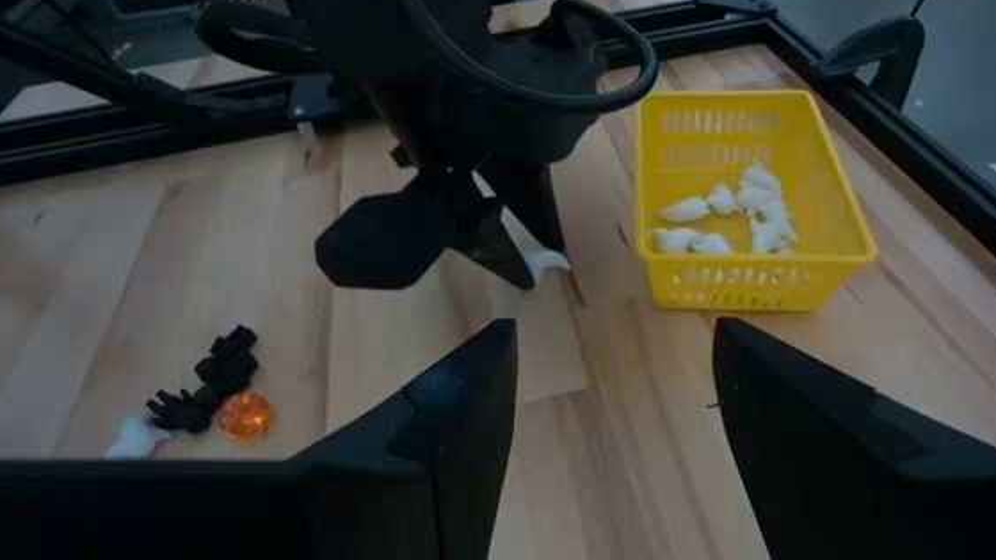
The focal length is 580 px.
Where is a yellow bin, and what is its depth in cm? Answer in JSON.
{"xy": [705, 130], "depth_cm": 38.9}
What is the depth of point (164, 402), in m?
0.296
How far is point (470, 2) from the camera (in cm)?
19.2
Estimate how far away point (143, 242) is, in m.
0.400
